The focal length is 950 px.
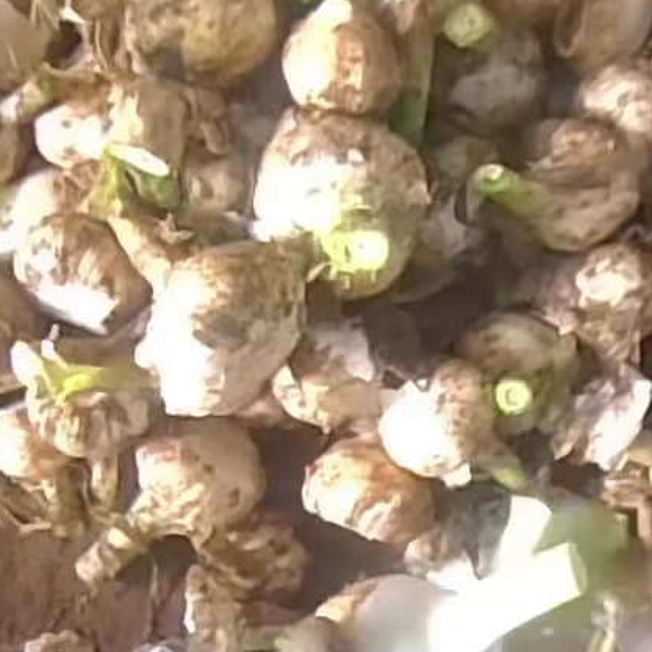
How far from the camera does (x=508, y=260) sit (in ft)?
1.415

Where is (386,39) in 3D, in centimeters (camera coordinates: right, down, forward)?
(2.3, -10.4, 37.8)

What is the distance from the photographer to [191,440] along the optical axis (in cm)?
41.2

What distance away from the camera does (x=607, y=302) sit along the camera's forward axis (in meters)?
0.394

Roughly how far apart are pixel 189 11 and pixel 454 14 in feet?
0.317

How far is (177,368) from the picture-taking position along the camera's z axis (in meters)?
0.330

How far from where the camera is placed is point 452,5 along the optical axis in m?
0.375

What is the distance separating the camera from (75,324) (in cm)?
39.2

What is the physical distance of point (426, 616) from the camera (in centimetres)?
27.2

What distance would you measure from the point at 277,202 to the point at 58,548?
0.685 feet

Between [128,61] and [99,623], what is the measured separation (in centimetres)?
25.4

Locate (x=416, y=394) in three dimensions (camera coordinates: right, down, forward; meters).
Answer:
(0.038, 0.030, 0.394)

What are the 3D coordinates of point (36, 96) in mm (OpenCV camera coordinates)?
(-109, -84, 385)

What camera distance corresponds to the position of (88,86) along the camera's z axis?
0.397m

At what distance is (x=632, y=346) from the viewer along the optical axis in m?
0.401

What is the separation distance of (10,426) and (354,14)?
8.72 inches
